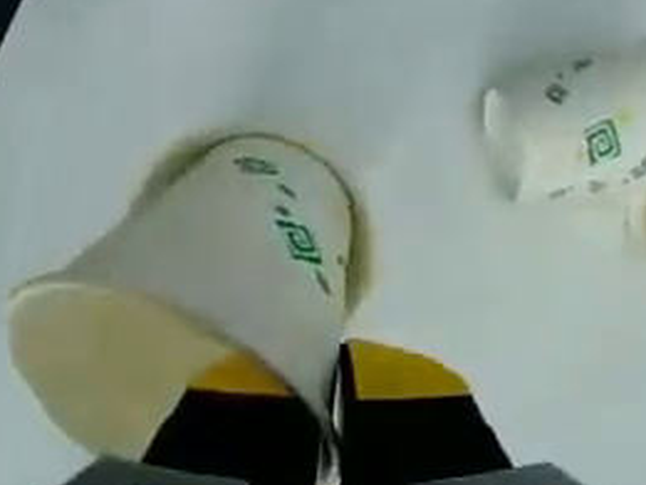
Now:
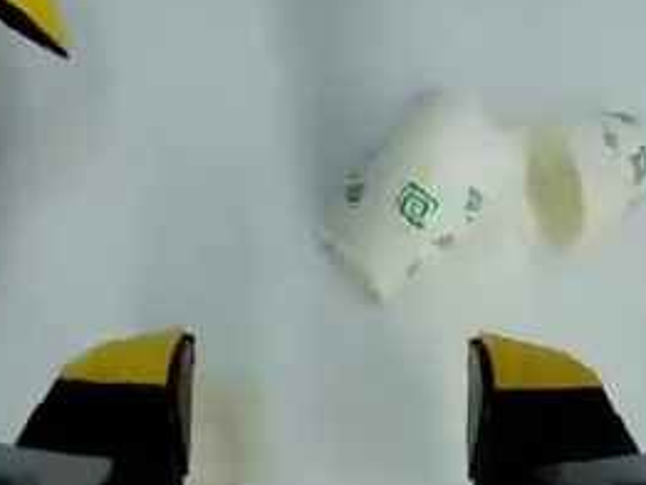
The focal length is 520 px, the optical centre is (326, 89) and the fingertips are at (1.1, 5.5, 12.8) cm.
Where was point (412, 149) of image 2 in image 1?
[627, 90]
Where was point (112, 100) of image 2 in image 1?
out of view
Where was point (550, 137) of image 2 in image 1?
out of view
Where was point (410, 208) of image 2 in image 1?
[597, 141]
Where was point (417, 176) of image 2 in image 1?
[618, 117]
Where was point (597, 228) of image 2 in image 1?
out of view
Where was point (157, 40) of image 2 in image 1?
out of view
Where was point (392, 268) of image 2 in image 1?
[544, 181]
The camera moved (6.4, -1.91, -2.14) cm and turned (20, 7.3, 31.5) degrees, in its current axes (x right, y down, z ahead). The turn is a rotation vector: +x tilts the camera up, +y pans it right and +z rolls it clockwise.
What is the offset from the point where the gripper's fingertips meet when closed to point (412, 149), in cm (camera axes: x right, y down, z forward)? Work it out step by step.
In image 1: (627, 90)
Lens distortion: too large to triangulate
Estimated depth ≈ 22.7 cm
Right of the camera = (x - centre x) · depth / focal length = (412 - 326) · 22.7 / 520 = 3.8 cm
Down from the camera = (y - centre y) · depth / focal length = (149 - 89) · 22.7 / 520 = 2.6 cm
From the fingertips = (right, down, depth) - fingertips = (3.8, 2.6, 22.7) - (1.1, 5.5, 12.8) = (2.7, -2.9, 9.9) cm
Would closing now pinch that exact spot? no
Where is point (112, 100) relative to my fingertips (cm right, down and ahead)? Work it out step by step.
In image 1: out of view, so can't triangulate
Estimated depth ≈ 30.7 cm
Right of the camera ≈ -13.4 cm
Down from the camera ≈ 0.7 cm
From the fingertips = (right, down, depth) - fingertips = (-13.4, 0.7, 30.7) - (1.1, 5.5, 12.8) = (-14.5, -4.8, 17.9) cm
Would closing now pinch that exact spot? no
